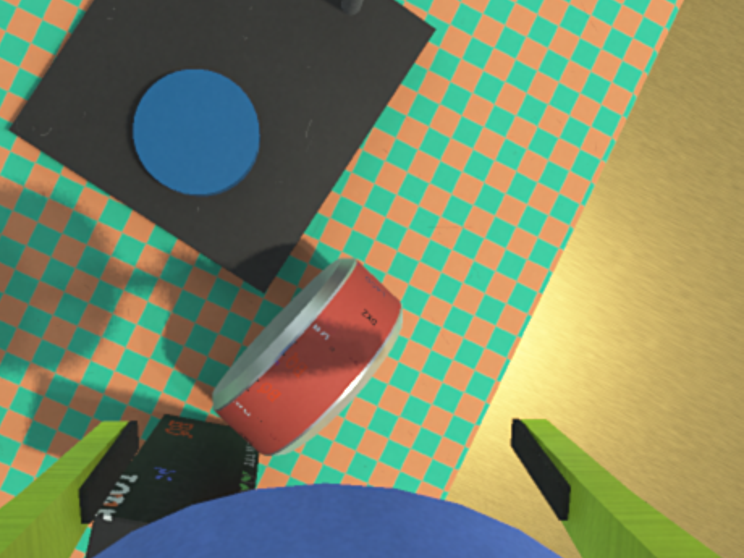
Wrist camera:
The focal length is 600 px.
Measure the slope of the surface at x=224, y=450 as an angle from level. 90 deg
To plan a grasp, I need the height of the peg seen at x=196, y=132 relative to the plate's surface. 11 millimetres
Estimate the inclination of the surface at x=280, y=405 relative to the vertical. 68 deg
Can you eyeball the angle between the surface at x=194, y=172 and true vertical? 90 deg
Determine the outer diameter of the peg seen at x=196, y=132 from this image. 54 millimetres
